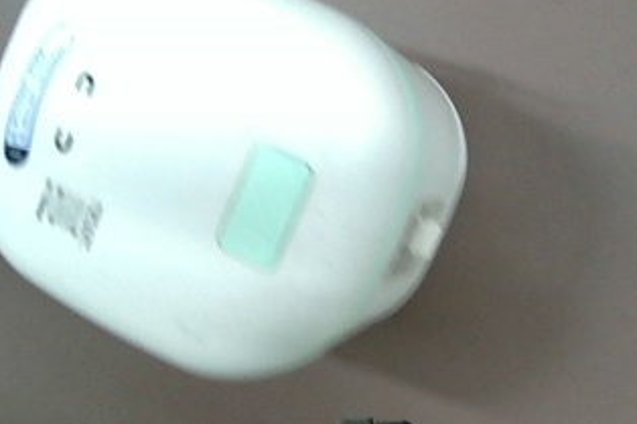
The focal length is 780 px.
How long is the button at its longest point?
46mm.
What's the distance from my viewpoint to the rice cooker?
299mm.
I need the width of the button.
27mm.
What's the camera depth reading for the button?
296mm.
